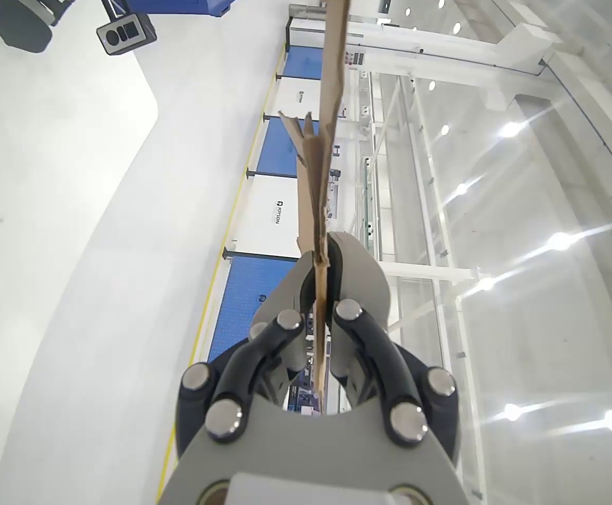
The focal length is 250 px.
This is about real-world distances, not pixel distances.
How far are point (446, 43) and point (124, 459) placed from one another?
651.4 cm

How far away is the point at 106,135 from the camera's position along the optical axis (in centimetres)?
57.8

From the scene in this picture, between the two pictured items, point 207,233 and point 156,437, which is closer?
point 156,437

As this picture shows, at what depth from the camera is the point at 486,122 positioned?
3.850 metres

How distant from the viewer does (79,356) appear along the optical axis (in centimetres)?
136.5

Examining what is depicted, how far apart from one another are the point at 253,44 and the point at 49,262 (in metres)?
4.416

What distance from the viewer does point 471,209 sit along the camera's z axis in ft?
13.291

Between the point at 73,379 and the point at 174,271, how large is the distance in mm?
1184

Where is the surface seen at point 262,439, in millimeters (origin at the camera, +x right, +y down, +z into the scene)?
(-9, 42, 55)

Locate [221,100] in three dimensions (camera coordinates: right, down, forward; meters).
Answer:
(-0.979, -1.799, 2.843)

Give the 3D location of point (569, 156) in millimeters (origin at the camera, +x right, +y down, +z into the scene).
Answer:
(3161, -1148, 2676)

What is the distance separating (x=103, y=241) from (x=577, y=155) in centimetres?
466.1

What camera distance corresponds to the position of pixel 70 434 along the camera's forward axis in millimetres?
1304

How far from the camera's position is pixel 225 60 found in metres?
2.782

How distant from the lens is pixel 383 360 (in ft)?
0.238

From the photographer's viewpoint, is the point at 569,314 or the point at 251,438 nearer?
the point at 251,438

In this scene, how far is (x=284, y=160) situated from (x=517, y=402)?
4.643 meters

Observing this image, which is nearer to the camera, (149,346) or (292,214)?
(149,346)

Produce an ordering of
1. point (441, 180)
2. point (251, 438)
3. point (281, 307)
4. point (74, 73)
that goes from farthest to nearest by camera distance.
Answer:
1. point (441, 180)
2. point (74, 73)
3. point (281, 307)
4. point (251, 438)

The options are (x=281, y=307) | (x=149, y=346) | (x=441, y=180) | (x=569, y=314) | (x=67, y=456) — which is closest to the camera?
(x=281, y=307)

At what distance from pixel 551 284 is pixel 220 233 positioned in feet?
13.719

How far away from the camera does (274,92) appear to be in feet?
15.531

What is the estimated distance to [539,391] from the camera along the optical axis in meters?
2.712
